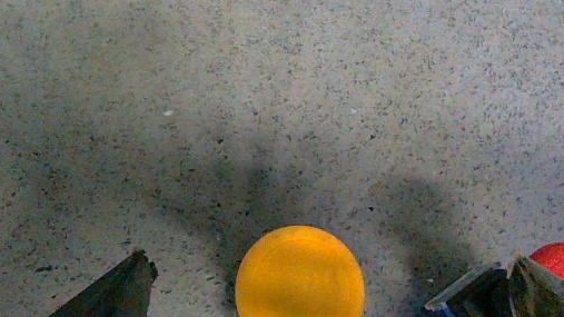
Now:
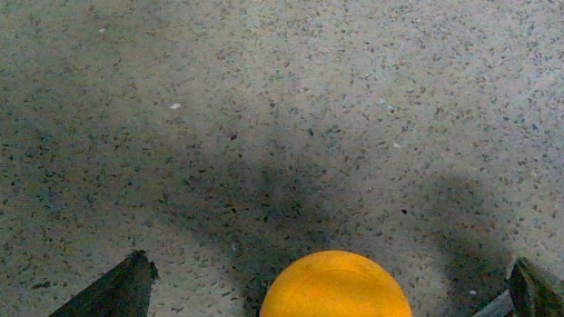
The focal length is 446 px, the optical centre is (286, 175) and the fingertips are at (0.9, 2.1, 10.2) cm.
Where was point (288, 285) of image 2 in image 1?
[260, 251]
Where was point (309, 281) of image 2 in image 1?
[278, 248]
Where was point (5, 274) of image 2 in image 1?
[11, 258]
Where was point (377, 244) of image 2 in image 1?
[346, 236]
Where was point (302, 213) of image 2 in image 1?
[280, 208]
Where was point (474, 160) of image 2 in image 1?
[434, 165]
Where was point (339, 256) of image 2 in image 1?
[304, 229]
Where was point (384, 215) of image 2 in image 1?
[353, 211]
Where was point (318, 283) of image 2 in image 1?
[285, 249]
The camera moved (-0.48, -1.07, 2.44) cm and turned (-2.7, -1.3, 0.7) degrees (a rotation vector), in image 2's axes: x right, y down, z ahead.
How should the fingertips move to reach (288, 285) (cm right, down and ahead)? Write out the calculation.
Same point in image 1: (260, 251)
Lens distortion: small
Without the rotation = (260, 251) rotated by (2.7, 1.3, -0.7) degrees = (271, 230)
Parallax in y = 230 - 285 = -55 px
Pixels from centre = 230 - 175 = 55 px
Depth = (focal length * move down - pixels from centre * move ahead) / parallax = (446 * (-1.07) - 55 * 2.44) / (-55) = (-477.22 - 134.2) / (-55) = -611.42 / (-55) = 11.1 cm
Right of the camera = (x - centre x) * depth / focal length = (288 - 286) * 11.1 / 446 = 0.0 cm
Down from the camera = (y - centre y) * depth / focal length = (285 - 175) * 11.1 / 446 = 2.7 cm
Offset = (right, down, depth) - fingertips = (0.0, 2.7, 11.1) - (0.9, 2.1, 10.2) = (-0.9, 0.6, 0.9) cm
Between the fingers? maybe
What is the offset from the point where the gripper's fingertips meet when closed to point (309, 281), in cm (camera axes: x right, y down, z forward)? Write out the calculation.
Same point in image 1: (278, 248)
Lens distortion: small
Without the rotation = (278, 248) rotated by (2.7, 1.3, -0.7) degrees = (289, 227)
Parallax in y = 227 - 281 = -54 px
Pixels from centre = 227 - 175 = 52 px
Depth = (focal length * move down - pixels from centre * move ahead) / parallax = (446 * (-1.07) - 52 * 2.44) / (-54) = (-477.22 - 126.88) / (-54) = -604.1 / (-54) = 11.2 cm
Right of the camera = (x - centre x) * depth / focal length = (309 - 286) * 11.2 / 446 = 0.6 cm
Down from the camera = (y - centre y) * depth / focal length = (281 - 175) * 11.2 / 446 = 2.7 cm
Offset = (right, down, depth) - fingertips = (0.6, 2.7, 11.2) - (0.9, 2.1, 10.2) = (-0.3, 0.6, 1.0) cm
Between the fingers? maybe
